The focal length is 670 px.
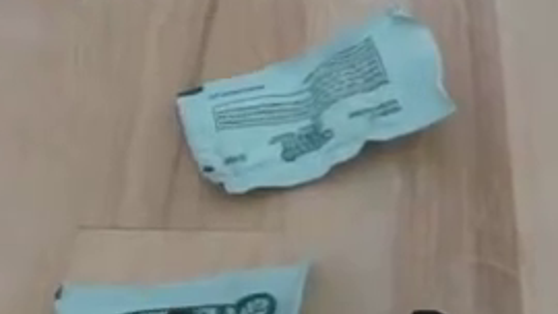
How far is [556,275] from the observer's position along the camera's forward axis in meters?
0.128

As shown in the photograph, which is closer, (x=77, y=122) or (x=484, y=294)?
(x=484, y=294)

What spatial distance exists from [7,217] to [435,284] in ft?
0.316

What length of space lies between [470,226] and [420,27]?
46 millimetres

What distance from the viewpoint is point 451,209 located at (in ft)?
0.456

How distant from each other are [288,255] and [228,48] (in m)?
0.061

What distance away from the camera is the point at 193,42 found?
0.578 ft

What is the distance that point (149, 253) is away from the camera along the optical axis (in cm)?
14.1

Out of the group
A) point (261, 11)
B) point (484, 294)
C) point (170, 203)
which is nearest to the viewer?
point (484, 294)

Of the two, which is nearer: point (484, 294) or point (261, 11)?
point (484, 294)

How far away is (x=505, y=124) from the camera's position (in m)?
0.149

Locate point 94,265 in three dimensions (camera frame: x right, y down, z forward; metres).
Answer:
(-0.040, 0.024, 0.142)

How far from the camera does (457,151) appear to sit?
0.482 feet

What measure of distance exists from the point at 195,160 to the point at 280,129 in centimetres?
2.0

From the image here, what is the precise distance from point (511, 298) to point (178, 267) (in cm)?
6.6

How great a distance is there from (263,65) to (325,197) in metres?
0.041

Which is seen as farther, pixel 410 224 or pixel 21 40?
pixel 21 40

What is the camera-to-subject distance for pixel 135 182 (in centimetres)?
15.3

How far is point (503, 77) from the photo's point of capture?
157 mm

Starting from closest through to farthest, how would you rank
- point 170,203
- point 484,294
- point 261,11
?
point 484,294
point 170,203
point 261,11

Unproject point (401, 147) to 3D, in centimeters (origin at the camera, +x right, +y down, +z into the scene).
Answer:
(2.6, -0.2, 14.9)

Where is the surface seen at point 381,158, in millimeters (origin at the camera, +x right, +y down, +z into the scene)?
(22, 1, 148)

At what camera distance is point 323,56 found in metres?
0.162
